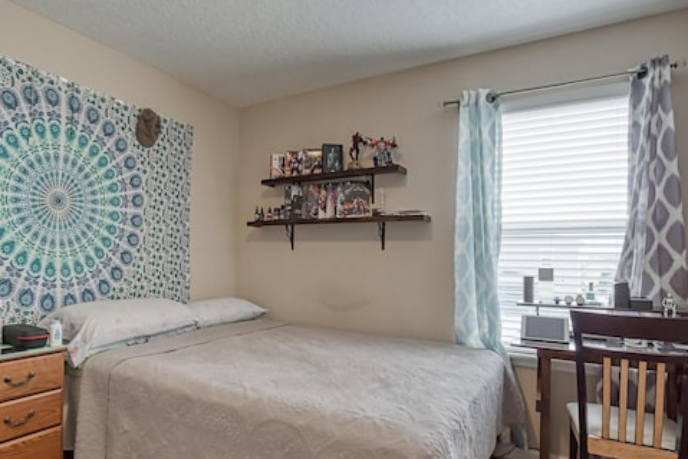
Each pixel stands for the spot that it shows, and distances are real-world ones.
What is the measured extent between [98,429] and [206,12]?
2318 millimetres

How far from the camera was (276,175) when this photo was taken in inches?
137

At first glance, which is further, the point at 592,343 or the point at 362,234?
the point at 362,234

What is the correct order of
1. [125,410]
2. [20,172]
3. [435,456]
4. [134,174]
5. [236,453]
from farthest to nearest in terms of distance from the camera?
[134,174], [20,172], [125,410], [236,453], [435,456]

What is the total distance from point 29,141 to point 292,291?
6.97 feet

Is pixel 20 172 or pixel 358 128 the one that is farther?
pixel 358 128

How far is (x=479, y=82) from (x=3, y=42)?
2.86m

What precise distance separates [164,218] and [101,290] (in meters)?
0.72

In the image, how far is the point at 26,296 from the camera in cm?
216

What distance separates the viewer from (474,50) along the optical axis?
9.66 ft

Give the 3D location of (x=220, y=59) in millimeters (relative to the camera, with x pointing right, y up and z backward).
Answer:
(-882, 1190, -2925)

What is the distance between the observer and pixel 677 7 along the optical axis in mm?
2524

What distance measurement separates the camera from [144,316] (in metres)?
2.39

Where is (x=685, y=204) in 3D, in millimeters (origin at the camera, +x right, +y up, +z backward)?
(1809, 122, -2452)

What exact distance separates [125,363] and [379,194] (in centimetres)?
205

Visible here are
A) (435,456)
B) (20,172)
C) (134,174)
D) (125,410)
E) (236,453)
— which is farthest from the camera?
(134,174)

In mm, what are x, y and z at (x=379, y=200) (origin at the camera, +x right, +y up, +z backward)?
(251, 210, -3171)

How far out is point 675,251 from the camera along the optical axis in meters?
2.36

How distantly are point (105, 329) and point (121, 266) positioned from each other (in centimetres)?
70

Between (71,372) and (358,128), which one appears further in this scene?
(358,128)

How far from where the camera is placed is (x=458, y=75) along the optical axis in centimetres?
303

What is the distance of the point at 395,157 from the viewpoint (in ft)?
10.4

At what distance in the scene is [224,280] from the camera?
363 centimetres
